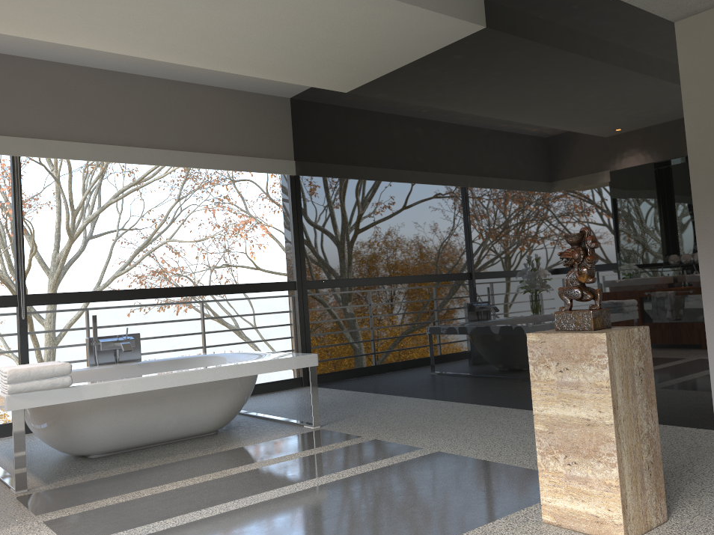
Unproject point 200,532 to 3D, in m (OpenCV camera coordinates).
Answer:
(-0.62, 1.04, 2.62)

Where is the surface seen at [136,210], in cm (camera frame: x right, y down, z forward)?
(-251, -65, 754)

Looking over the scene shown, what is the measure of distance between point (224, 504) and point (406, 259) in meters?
3.03

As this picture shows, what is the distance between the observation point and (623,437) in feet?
7.38

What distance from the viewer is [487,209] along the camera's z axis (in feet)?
16.1

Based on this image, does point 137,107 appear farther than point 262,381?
No

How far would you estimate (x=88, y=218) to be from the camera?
17.5 m

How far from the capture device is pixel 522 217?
183 inches

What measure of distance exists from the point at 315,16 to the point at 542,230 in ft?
6.95

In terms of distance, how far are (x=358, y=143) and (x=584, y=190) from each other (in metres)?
2.40

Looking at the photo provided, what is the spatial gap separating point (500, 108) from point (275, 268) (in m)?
4.77

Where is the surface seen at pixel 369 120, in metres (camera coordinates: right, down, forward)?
(0.11, -1.31, 5.93)

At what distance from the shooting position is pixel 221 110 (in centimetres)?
642

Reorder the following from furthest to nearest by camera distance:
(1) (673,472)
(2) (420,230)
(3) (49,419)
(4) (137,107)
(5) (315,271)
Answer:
1. (5) (315,271)
2. (4) (137,107)
3. (2) (420,230)
4. (3) (49,419)
5. (1) (673,472)

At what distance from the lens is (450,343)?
5.23 meters

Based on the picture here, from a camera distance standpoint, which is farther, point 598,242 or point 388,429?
point 388,429

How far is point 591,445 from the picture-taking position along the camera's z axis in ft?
7.50

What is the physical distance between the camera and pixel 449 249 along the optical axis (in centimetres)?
521

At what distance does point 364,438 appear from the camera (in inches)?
162

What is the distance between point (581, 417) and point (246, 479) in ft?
5.87

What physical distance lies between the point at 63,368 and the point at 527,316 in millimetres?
2975

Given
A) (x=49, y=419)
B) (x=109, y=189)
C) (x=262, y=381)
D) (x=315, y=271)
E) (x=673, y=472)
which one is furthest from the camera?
(x=262, y=381)
